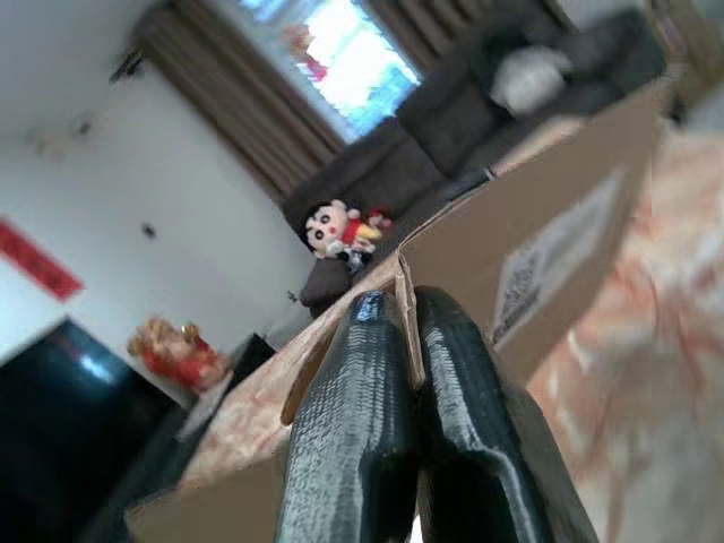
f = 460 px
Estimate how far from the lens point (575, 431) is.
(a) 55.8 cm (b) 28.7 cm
(b) 28.7 cm
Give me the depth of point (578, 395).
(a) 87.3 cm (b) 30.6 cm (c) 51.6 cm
(b) 30.6 cm
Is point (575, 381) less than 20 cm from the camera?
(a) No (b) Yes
(a) No
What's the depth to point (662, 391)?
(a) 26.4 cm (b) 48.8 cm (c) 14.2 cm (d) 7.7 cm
(a) 26.4 cm
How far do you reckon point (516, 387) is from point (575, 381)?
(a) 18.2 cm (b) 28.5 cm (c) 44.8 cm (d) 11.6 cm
(b) 28.5 cm
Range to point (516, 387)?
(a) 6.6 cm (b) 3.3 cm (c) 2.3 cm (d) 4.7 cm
(a) 6.6 cm
